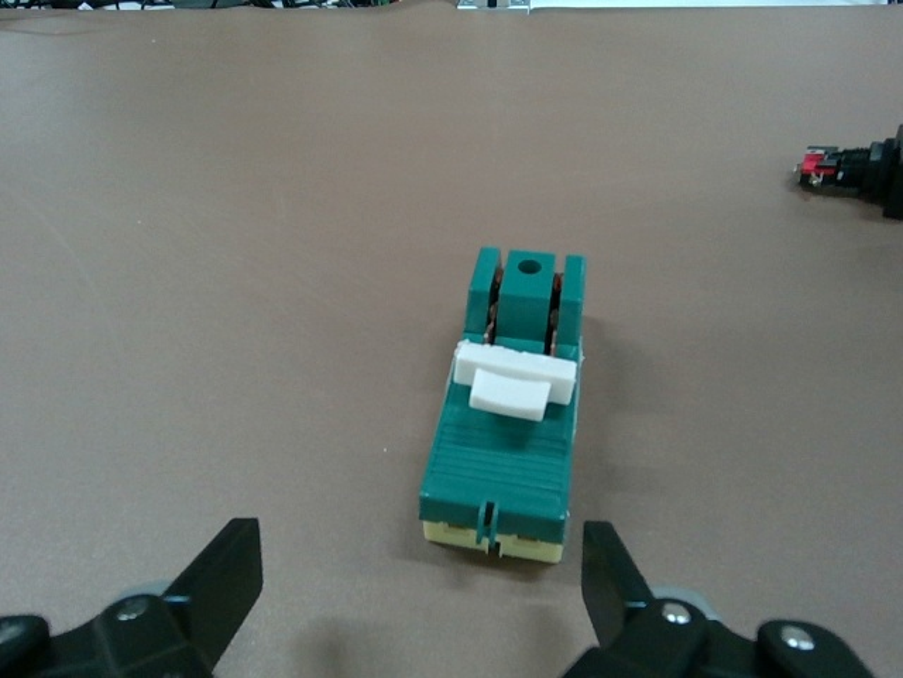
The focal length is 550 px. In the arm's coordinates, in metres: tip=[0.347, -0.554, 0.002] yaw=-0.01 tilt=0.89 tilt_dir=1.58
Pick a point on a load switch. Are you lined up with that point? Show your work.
Load switch: pixel (511, 438)
Where the gripper would land if lowered straight down: (424, 568)
Error right in the image ≈ 0.029 m
Error up in the image ≈ 0.027 m
Image right, in the arm's axes = (cos(yaw), sin(yaw)) = (cos(-0.01), sin(-0.01)) = (1.000, -0.010)
Image up, in the arm's axes = (-sin(yaw), cos(yaw)) = (0.010, 1.000)
Move = error right * image right + error up * image up = 0.029 * (1.000, -0.010) + 0.027 * (0.010, 1.000) = (0.029, 0.027) m
Goal = tip + move = (0.347, -0.554) + (0.029, 0.027) = (0.376, -0.527) m
Length of the move = sqrt(0.029^2 + 0.027^2) = 0.040 m
Lined up (within 0.02 m)? 0.040 >= 0.02, so no
